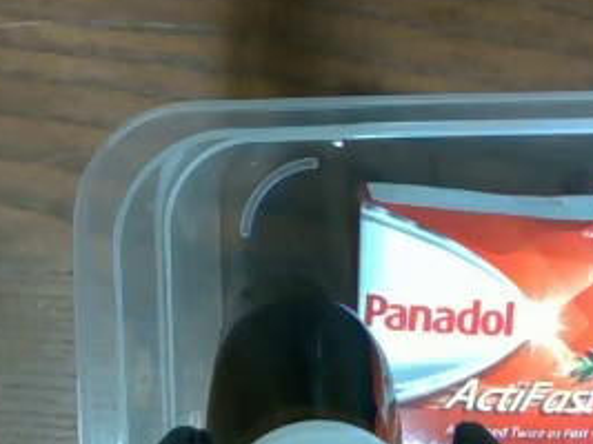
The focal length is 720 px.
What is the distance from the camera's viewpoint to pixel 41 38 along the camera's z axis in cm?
20.8

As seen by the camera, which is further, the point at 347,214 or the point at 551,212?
the point at 347,214

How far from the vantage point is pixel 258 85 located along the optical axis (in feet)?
0.689

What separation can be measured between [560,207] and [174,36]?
0.386 ft

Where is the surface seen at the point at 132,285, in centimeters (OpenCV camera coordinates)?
(-5.0, 1.9, 22.1)

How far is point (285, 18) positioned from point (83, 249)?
91 mm

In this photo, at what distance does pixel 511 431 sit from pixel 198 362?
9.4cm

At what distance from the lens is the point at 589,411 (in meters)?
0.186

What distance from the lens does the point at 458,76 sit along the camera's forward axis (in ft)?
0.689

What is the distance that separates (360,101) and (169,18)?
6.0 centimetres

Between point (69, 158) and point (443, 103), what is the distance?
111mm

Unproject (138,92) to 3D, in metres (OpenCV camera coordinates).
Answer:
(-0.046, -0.038, 0.210)

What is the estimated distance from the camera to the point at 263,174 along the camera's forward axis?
0.217 metres

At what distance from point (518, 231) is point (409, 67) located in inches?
2.41

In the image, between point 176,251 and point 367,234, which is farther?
point 176,251

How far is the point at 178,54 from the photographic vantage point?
0.685ft

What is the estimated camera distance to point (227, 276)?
221mm

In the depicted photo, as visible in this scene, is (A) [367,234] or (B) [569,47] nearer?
(A) [367,234]

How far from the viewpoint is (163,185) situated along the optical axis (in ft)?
0.714

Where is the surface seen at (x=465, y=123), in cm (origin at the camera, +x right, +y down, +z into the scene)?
(5.0, -2.9, 21.2)

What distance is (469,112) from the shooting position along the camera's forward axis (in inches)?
8.33
